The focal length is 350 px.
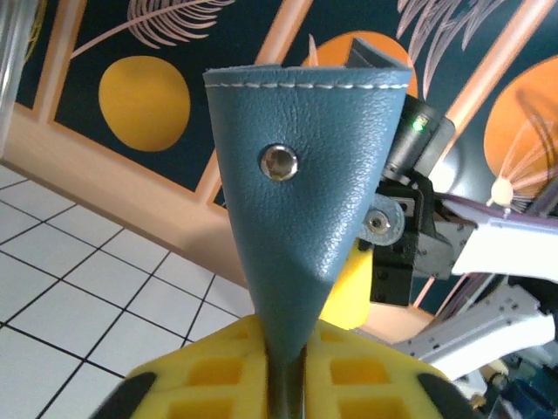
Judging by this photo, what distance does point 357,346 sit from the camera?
7.5 cm

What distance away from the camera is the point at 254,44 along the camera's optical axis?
1.992ft

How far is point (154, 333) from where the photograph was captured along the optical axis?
1.631 feet

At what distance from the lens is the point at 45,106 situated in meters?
0.668

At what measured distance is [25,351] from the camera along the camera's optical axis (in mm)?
386

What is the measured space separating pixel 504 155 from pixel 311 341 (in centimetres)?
71.2

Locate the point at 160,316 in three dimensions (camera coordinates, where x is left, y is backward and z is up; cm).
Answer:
(17.9, -52.8, -16.1)

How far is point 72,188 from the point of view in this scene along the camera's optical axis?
718 millimetres

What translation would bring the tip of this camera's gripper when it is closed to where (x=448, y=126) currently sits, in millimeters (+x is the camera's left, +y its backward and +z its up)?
(-128, -166, 99)

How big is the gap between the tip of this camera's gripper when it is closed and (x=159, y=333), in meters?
0.464

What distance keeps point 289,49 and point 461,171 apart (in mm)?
395

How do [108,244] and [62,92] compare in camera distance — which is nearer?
[108,244]

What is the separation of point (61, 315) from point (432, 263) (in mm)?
451

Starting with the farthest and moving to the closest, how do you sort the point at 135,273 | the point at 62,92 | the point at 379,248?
the point at 62,92 → the point at 135,273 → the point at 379,248

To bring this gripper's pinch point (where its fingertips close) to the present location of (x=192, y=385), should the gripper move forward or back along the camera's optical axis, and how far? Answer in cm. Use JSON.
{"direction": "back", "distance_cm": 2.7}

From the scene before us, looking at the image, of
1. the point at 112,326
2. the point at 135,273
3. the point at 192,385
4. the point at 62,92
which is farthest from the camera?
the point at 62,92

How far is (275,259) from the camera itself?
0.071 meters

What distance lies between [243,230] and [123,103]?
0.685m

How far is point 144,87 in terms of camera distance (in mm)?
646

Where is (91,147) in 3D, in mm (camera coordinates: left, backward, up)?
(373, -689, 129)

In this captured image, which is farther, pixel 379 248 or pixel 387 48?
pixel 387 48

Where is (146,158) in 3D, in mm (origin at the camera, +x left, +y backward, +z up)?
(264, -691, 106)

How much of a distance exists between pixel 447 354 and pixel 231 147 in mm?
429

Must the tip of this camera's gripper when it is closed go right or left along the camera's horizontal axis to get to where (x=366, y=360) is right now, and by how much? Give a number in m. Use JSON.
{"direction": "right", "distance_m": 0.017}

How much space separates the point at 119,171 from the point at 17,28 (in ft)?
0.967

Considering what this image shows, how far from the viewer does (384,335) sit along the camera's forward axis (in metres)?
0.790
